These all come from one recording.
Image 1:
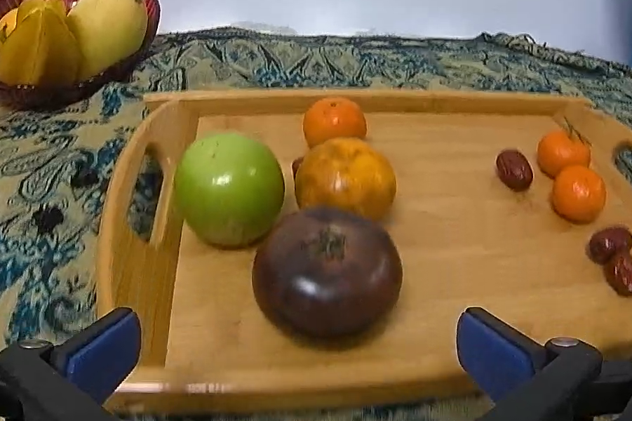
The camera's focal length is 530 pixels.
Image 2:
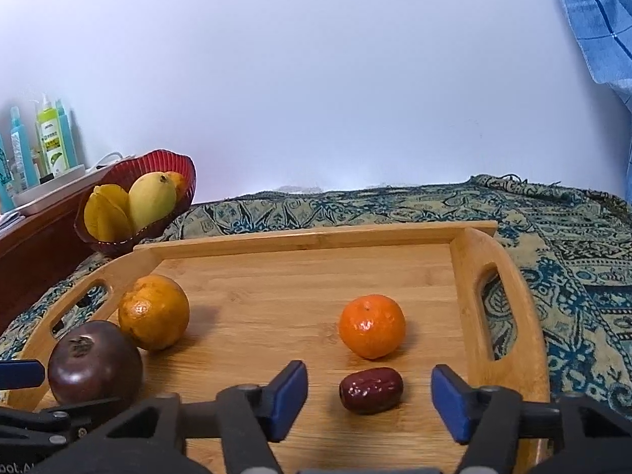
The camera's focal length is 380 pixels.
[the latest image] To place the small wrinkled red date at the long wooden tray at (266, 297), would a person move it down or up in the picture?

up

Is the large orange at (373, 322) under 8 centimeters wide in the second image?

yes

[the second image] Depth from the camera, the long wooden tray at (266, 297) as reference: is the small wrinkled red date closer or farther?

closer

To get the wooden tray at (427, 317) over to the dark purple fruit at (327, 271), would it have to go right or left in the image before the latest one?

left

